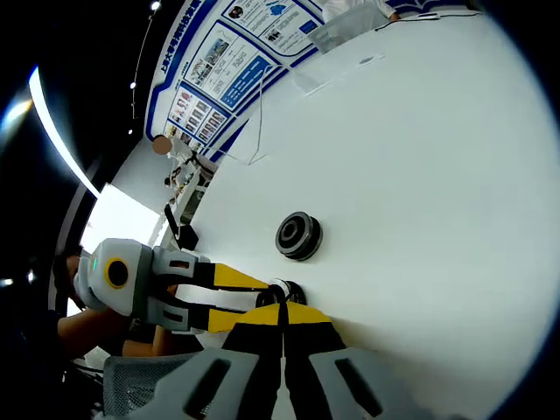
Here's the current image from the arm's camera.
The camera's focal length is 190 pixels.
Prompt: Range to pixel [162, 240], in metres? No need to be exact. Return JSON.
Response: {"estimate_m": 1.61}

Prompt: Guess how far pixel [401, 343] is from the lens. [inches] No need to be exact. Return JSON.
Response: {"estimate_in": 3}

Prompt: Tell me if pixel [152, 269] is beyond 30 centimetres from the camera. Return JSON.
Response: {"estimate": false}

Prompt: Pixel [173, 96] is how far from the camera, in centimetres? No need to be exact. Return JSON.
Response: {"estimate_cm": 221}

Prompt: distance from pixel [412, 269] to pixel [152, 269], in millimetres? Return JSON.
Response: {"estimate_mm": 216}

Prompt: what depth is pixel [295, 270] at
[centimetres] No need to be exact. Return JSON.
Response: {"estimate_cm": 16}

